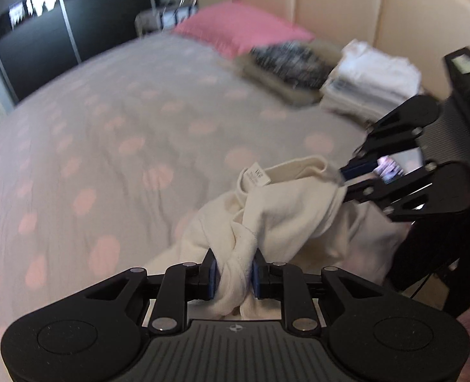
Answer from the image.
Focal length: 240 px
Operator: Distance between the bed @ (x=121, y=136) and the pink pillow @ (x=244, y=28) please
Answer in centimetres.
Robot: 75.2 cm.
Operator: Distance between the spot at (x=262, y=24) and the cream headboard @ (x=362, y=12) please
Answer in centimetres.
Robot: 47.6 cm.
Operator: Distance between the spot at (x=281, y=79) and the spot at (x=203, y=149) please
Answer in centimetres.
Robot: 30.6 cm.
Operator: Distance between the spot at (x=342, y=279) and the spot at (x=64, y=118) please
Answer in centimetres.
Robot: 94.9 cm.
